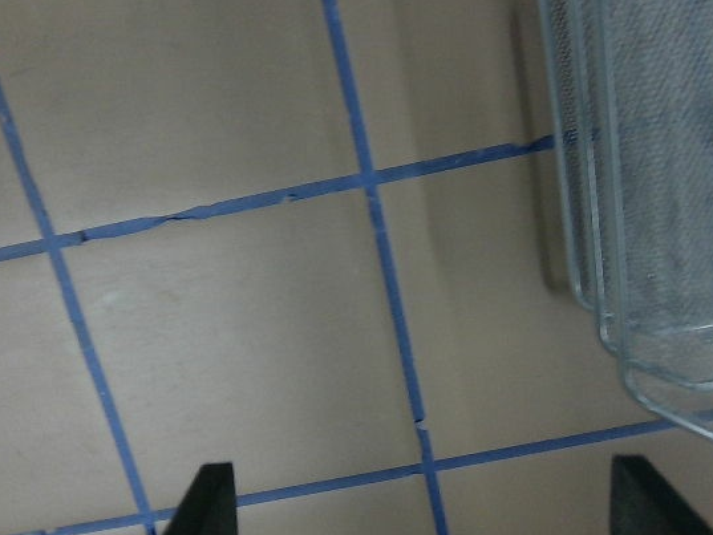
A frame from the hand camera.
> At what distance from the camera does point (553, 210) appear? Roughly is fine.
Its depth is about 44 centimetres.
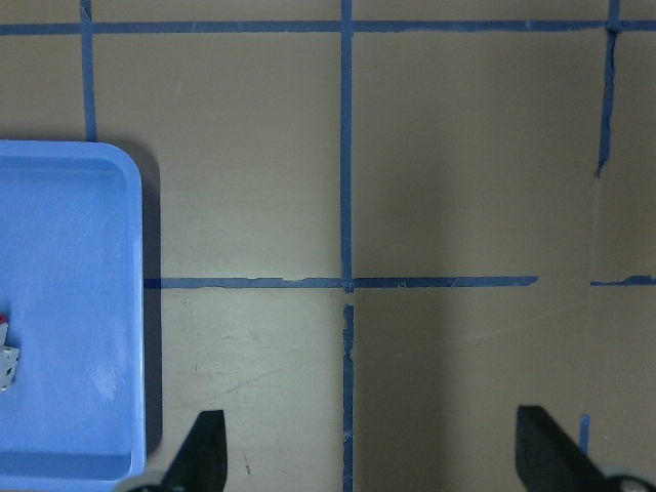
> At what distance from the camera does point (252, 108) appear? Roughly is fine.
Its depth is about 44 centimetres.
